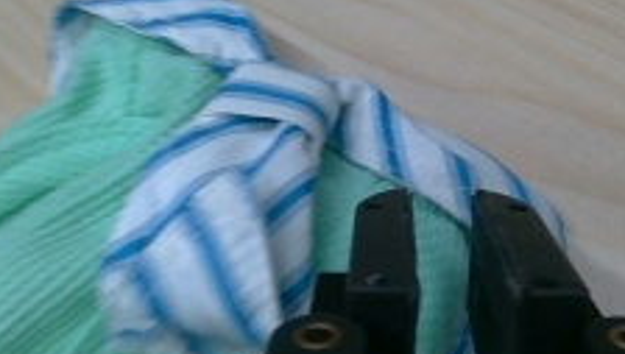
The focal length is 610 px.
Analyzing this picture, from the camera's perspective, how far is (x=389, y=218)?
92 millimetres

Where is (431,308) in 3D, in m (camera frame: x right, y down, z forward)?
(0.023, 0.025, 0.113)

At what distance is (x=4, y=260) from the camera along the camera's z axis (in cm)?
12.5

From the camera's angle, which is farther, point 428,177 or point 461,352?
point 428,177

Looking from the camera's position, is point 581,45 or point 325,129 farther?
point 581,45

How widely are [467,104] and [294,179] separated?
0.203 ft

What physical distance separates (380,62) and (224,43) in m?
0.043

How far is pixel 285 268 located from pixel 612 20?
0.397 ft

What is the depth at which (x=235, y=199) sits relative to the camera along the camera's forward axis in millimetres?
114

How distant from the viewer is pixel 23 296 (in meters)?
0.118

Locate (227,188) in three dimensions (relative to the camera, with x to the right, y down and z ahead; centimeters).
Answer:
(-1.6, 0.2, 11.6)

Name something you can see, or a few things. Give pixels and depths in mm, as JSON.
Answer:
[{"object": "striped collar", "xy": [221, 182], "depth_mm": 118}]

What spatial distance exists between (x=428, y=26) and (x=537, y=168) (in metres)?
0.056

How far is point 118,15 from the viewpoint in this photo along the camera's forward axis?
0.563 ft

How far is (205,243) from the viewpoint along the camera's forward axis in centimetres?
11.1

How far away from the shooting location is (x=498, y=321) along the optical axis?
0.254 feet

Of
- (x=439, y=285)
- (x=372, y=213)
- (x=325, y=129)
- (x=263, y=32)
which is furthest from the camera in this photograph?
(x=263, y=32)

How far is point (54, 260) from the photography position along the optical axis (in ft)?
0.413
